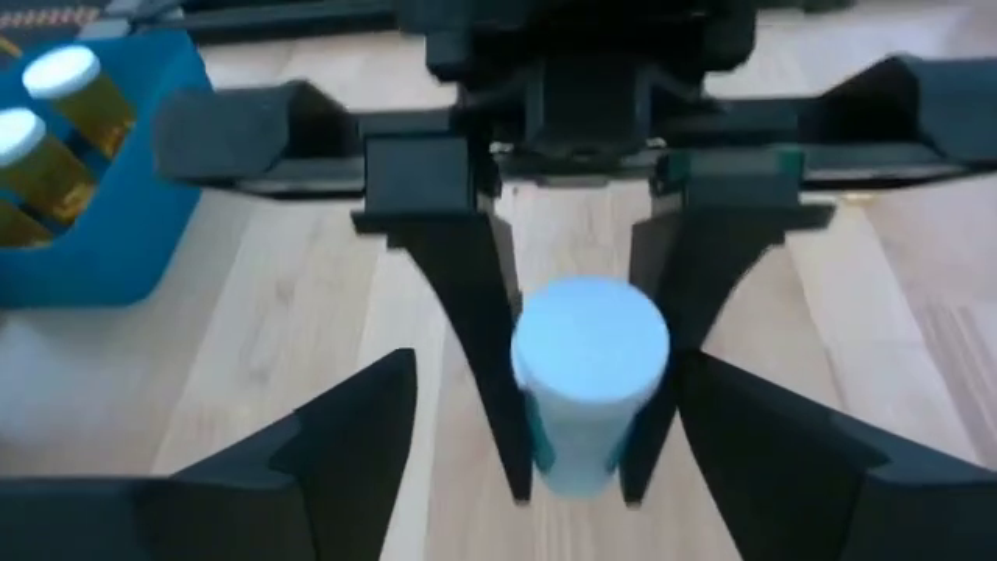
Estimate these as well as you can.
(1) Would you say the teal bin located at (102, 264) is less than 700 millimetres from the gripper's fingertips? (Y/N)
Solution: Y.
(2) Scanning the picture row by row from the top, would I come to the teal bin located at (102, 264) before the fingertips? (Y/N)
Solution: Y.
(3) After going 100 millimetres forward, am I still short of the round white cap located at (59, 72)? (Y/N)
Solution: Y.
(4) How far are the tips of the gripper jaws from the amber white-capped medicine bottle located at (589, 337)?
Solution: The amber white-capped medicine bottle located at (589, 337) lies roughly 2.4 centimetres from the fingertips.
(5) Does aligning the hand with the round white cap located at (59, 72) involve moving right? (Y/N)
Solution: N.
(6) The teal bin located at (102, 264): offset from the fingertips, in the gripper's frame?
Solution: In the end effector's own frame, reaching the teal bin located at (102, 264) takes a move of 22.8 centimetres to the left, 2.6 centimetres down and 16.1 centimetres forward.
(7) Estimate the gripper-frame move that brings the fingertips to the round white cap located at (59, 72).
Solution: Measured from the fingertips in the tool frame, the round white cap located at (59, 72) lies 30.0 centimetres to the left, 7.5 centimetres up and 25.6 centimetres forward.
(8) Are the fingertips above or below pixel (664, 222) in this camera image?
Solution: In the camera image, the fingertips are below pixel (664, 222).
